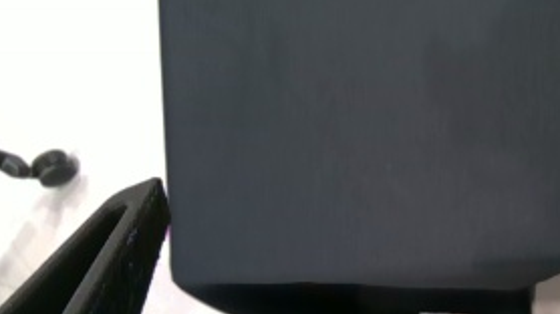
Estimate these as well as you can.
Is pixel x=337, y=240 more remote from the camera than pixel x=1, y=268? Write 1 for yes and 0 for no.
Answer:
0
Quick one: pixel x=117, y=248 nearer the lens than pixel x=464, y=25? Write 1 for yes and 0 for no.
Answer:
1
From this vantage point, how far off is pixel x=403, y=109, in centimetres?
Answer:
39.6
Range to pixel x=55, y=47, in centimetres?
Answer:
162.4
Check whether the distance from the camera to pixel x=210, y=139 exceeds 30 cm. Write 1 for yes and 0 for no.
Answer:
1
How far would I have to move to get from pixel x=337, y=240 to pixel x=464, y=25 in a straight line, in centimetres?
Answer:
15.1
